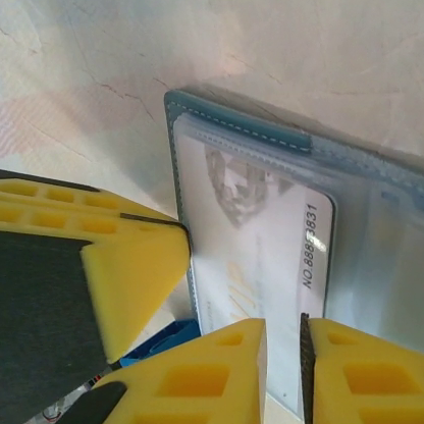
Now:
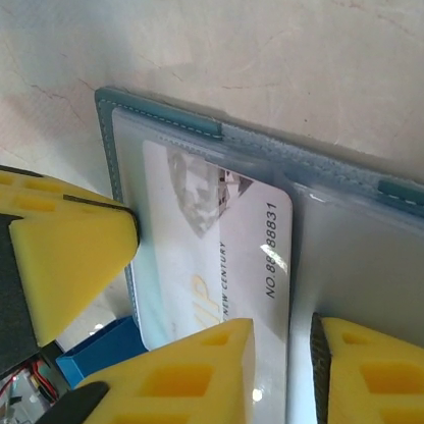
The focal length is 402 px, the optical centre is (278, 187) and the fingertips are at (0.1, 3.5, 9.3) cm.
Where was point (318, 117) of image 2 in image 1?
out of view
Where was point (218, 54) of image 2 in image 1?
[330, 56]
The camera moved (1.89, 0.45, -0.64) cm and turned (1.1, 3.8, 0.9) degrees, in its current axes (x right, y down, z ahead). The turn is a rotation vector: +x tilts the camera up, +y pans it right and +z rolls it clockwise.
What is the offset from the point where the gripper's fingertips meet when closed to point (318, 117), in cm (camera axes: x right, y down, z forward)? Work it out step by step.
In image 1: out of view, so can't triangulate
Depth by eye ≈ 8.2 cm
Right of the camera = (x − centre x) × depth ÷ focal length = (318 − 278) × 8.2 ÷ 402 = 0.8 cm
Down from the camera = (y − centre y) × depth ÷ focal length = (117 − 187) × 8.2 ÷ 402 = -1.4 cm
From the fingertips = (right, down, depth) − fingertips = (0.8, -1.4, 8.2) − (0.1, 3.5, 9.3) = (0.7, -4.9, -1.1) cm
If I closed now, would that point be between the fingertips? no
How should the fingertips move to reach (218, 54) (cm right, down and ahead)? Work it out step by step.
In image 1: (330, 56)
Lens distortion: small
With the camera's turn undone = (330, 56) rotated by (-1.1, -3.8, -0.9) degrees = (301, 65)
Parallax in x = 301 − 218 = 83 px
Pixels from centre = 301 − 278 = 23 px
Depth = (focal length × move right − pixels from centre × move ahead) ÷ parallax = (402 × 1.89 − 23 × (-0.64)) ÷ 83 = (759.78 − (-14.72)) ÷ 83 = 774.5 ÷ 83 = 9.3 cm
Right of the camera = (x − centre x) × depth ÷ focal length = (218 − 278) × 9.3 ÷ 402 = -1.4 cm
Down from the camera = (y − centre y) × depth ÷ focal length = (54 − 187) × 9.3 ÷ 402 = -3.1 cm
From the fingertips = (right, down, depth) − fingertips = (-1.4, -3.1, 9.3) − (0.1, 3.5, 9.3) = (-1.5, -6.6, 0.0) cm
If I closed now, would that point be between the fingertips? no
